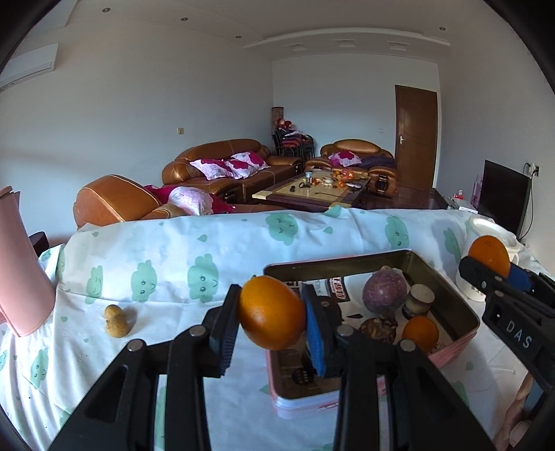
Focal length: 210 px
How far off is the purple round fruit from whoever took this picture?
around 7.2in
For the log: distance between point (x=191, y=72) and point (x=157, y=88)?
around 26.2in
